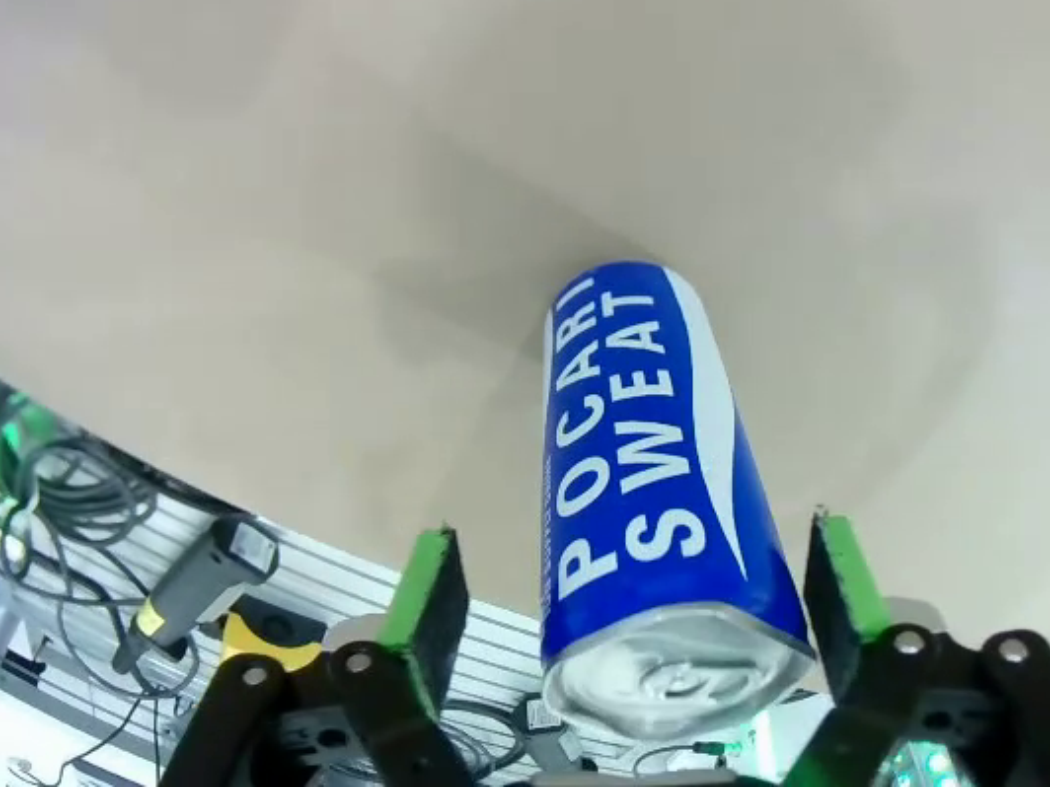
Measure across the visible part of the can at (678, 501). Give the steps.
Real size ≈ 4.2 cm
Endpoints: (543, 501), (766, 501)
Size in pixels = 766 - 543 = 223 px
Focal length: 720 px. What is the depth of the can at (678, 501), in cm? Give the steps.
Depth = focal length × real size / size in pixels = 720 × 4.2 / 223 = 13.6 cm
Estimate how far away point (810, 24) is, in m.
0.18
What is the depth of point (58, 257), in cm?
18.6
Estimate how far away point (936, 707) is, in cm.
9.1
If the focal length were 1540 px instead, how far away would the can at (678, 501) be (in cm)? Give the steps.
Depth = focal length × real size / size in pixels = 1540 × 4.2 / 223 = 29.0 cm
